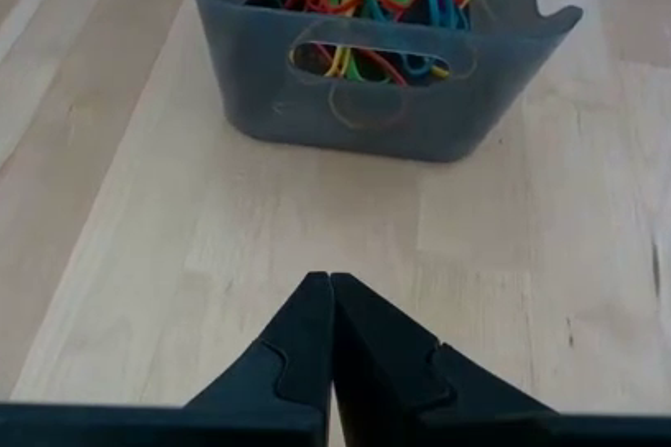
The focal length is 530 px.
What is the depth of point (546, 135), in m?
0.253
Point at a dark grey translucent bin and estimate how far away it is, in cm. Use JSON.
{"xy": [293, 107], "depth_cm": 22.2}
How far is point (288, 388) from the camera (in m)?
0.061
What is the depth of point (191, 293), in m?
0.211
